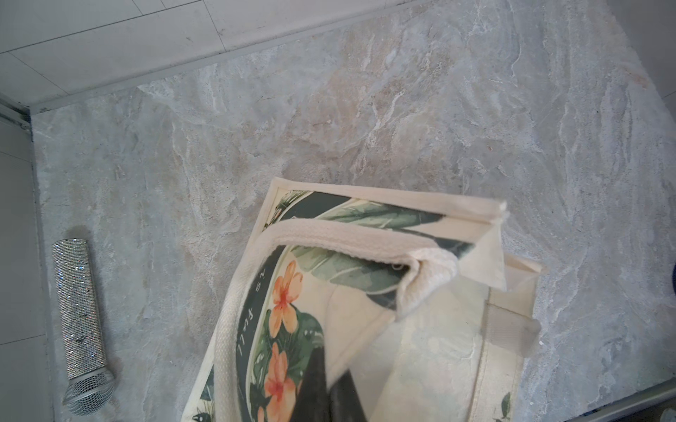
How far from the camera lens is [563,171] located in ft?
1.33

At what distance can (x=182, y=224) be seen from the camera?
0.38m

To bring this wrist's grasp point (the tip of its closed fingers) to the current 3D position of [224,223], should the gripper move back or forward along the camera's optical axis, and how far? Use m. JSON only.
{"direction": "forward", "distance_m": 0.284}

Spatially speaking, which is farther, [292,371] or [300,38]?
[300,38]

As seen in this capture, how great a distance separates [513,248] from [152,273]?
0.57m

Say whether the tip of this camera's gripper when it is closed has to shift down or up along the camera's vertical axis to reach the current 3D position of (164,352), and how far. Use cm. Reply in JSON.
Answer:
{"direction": "down", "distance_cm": 13.5}

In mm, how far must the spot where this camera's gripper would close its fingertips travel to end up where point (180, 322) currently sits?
358

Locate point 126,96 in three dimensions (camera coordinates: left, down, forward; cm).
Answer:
(35.7, -20.0, 41.2)

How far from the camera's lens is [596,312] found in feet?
1.22

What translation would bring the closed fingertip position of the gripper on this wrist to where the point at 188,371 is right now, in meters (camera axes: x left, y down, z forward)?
(0.208, 0.160, 0.250)

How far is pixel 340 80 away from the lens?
42.4 cm

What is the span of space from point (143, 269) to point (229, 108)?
282 mm

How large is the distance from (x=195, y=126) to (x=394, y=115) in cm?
34.3

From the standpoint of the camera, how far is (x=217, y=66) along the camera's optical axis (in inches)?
16.70

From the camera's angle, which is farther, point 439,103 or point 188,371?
point 439,103

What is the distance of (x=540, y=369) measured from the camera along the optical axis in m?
0.36

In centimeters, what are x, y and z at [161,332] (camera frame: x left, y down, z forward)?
(25.3, 16.1, 35.3)

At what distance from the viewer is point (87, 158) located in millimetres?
393

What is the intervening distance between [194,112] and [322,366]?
0.46m

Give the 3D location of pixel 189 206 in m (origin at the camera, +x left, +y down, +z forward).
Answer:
(0.228, -0.016, 0.383)

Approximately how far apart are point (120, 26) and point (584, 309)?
85.8cm

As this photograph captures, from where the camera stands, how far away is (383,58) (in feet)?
1.42

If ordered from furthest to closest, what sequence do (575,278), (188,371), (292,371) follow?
1. (575,278)
2. (188,371)
3. (292,371)

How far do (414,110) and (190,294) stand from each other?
46.5cm

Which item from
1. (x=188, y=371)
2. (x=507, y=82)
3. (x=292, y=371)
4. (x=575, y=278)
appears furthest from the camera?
(x=507, y=82)

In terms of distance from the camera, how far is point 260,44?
17.03 inches
